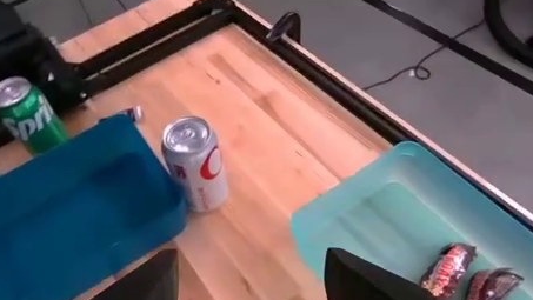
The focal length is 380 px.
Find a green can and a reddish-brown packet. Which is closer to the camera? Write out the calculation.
Green can: at (21, 106), depth ~ 49.0 cm
Reddish-brown packet: at (492, 282), depth ~ 38.1 cm
Compare the depths: 38.1 < 49.0
Answer: reddish-brown packet
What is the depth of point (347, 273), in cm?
9.0
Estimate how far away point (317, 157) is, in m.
0.529
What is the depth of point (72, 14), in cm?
239.3
